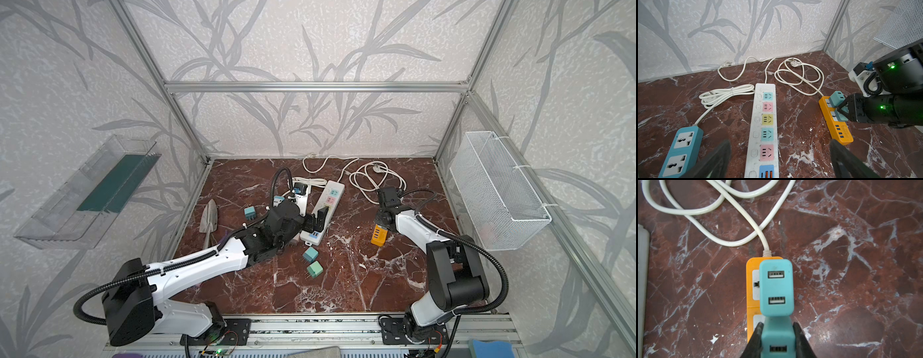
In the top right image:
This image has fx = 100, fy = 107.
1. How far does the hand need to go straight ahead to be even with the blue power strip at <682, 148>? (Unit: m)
0.10 m
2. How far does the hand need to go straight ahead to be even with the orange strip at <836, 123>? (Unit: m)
0.18 m
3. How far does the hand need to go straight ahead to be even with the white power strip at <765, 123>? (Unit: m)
0.17 m
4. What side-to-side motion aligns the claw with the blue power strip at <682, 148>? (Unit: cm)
left: 23 cm
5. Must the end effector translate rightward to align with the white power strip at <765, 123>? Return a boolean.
false
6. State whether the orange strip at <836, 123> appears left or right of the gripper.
right
